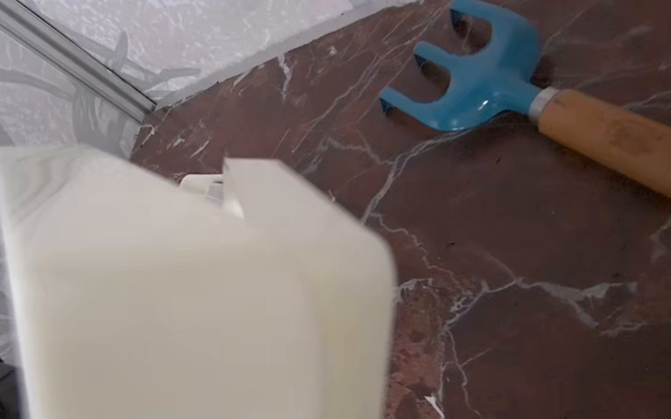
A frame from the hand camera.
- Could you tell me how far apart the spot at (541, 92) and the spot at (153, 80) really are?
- Roughly 54.1cm.
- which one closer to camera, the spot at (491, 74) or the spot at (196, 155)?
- The spot at (491, 74).
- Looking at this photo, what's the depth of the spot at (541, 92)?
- Roughly 27.8cm.
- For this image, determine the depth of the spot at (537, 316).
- Roughly 25.0cm.
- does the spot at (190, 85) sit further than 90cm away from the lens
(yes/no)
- No.
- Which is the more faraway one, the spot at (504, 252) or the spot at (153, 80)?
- The spot at (153, 80).
